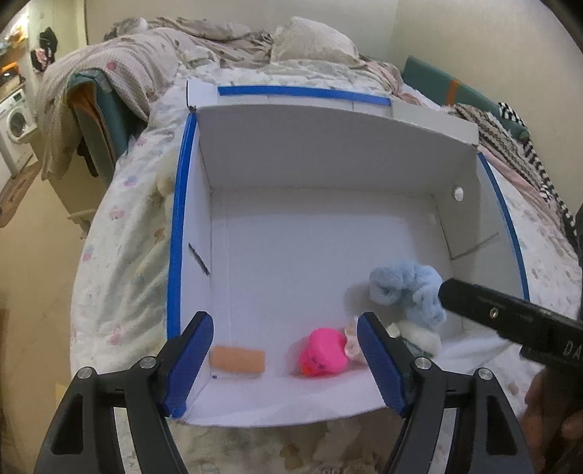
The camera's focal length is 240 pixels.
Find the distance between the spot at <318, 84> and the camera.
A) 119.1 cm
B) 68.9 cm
B) 68.9 cm

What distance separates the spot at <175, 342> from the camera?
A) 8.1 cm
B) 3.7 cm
A) 8.1 cm

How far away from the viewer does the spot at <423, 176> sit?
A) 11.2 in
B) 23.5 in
A) 11.2 in

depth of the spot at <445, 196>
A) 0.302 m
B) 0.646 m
A) 0.302 m

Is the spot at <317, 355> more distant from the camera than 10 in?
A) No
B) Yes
A) No

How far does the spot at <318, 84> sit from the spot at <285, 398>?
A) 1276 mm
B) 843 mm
B) 843 mm

